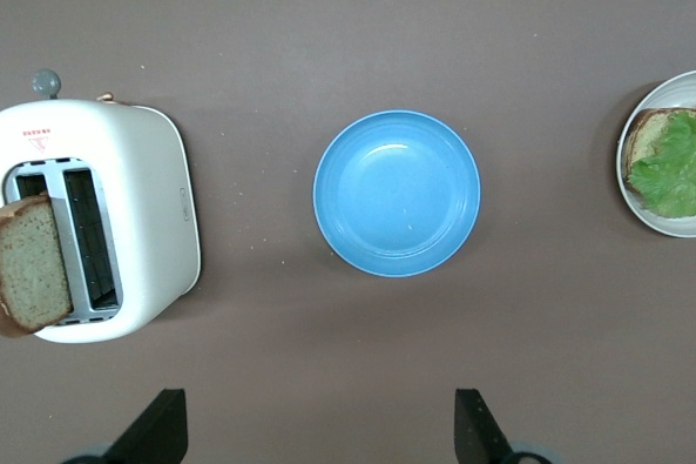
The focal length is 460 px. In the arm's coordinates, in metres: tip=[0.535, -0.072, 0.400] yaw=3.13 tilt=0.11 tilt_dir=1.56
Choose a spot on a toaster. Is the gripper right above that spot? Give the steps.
Toaster: pixel (149, 209)
Spot straight below the gripper: (342, 211)
Gap right in the image ≈ -0.179 m
Gap up in the image ≈ 0.026 m
Image right, in the arm's axes = (cos(yaw), sin(yaw)) = (cos(3.13), sin(3.13)) = (-1.000, 0.012)
Image up, in the arm's axes = (-sin(yaw), cos(yaw)) = (-0.012, -1.000)
Move = gap right × image right + gap up × image up = -0.179 × (-1.000, 0.012) + 0.026 × (-0.012, -1.000) = (0.179, -0.028) m
New position = tip + move = (0.535, -0.072) + (0.179, -0.028) = (0.714, -0.100) m
Length of the move = √(0.179² + (-0.028)²) = 0.181 m
Lined up (within 0.02 m)? 0.181 ≥ 0.02, so no
